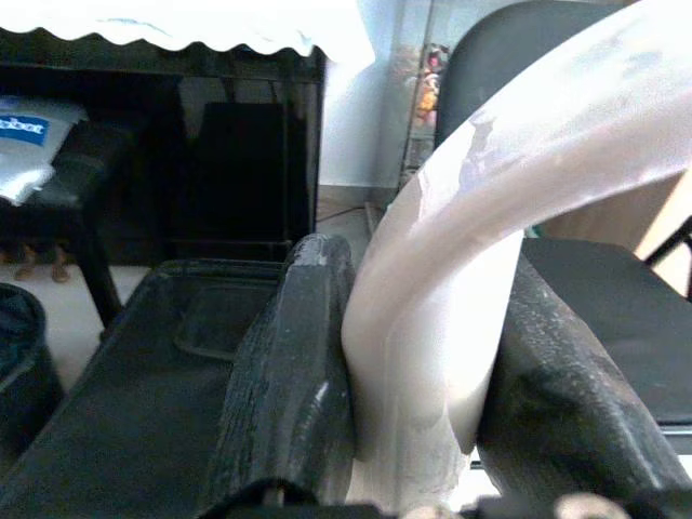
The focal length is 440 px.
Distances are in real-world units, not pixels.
What distance is there between the spot at x=25, y=198 and the spot at x=360, y=495?

687 mm.

Range to the spot at x=360, y=495?

74 mm.

In terms of distance from the camera, does the spot at x=413, y=102 exceed the spot at x=440, y=461?

Yes.

Give me the range from the camera to the spot at x=92, y=241.

697 mm.

